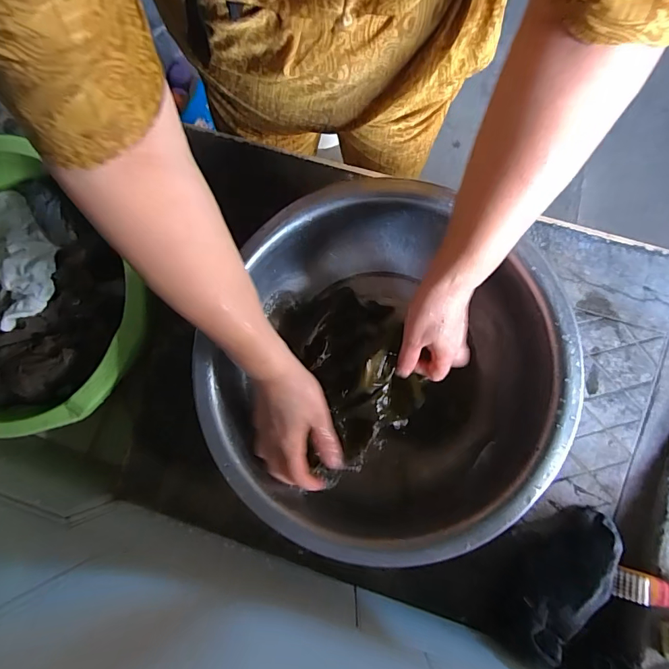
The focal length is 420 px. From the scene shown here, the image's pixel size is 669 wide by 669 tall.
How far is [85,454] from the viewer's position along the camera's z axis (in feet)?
2.31

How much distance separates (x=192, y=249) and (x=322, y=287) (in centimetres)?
23.3

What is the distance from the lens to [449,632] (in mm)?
500

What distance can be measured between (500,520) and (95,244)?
628mm

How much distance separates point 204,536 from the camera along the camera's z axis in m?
0.53

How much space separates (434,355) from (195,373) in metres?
0.25

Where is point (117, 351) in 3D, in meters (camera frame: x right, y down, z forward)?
(-0.278, 0.021, 0.537)

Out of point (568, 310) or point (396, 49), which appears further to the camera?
point (568, 310)

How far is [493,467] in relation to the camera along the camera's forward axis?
45.9 cm

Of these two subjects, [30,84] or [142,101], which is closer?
[30,84]

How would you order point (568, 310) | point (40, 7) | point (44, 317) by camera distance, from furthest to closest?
point (44, 317)
point (568, 310)
point (40, 7)

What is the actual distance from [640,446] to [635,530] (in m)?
0.10

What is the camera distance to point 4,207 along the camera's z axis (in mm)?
637

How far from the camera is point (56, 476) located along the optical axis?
2.158ft

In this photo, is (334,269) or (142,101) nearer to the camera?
(142,101)

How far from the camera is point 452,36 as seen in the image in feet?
1.22

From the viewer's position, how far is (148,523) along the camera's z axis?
51.6 cm

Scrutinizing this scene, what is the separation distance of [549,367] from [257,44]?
0.40 meters

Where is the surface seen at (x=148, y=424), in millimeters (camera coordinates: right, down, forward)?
(-243, 118, 548)

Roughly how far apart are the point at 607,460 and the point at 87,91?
61.2 cm

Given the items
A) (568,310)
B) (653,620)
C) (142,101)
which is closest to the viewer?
(142,101)

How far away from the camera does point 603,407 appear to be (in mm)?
511

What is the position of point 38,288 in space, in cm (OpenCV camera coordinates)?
(-42.0, -6.5, 59.5)
